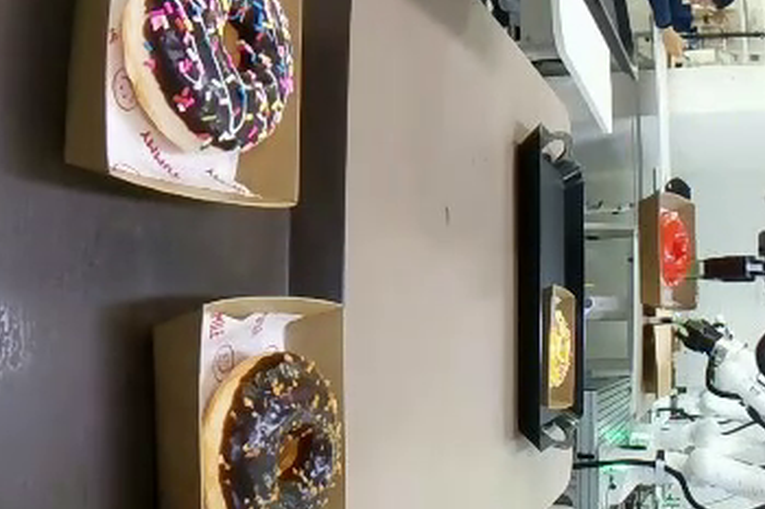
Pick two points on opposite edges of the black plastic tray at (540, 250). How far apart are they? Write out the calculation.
Physical size ≈ 40.3 cm
Edges: (550, 134), (550, 446)
Size in the image = 446 − 134 = 312 px
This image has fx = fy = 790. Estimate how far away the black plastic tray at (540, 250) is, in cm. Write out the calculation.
Distance = focal length × physical size / size in the image = 790 × 40.3 / 312 = 102.0 cm
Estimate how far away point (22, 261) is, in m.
0.247
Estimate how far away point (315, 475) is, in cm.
38.3
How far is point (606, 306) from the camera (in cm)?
296.7
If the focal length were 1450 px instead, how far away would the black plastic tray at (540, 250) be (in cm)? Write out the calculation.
Distance = focal length × physical size / size in the image = 1450 × 40.3 / 312 = 187.3 cm
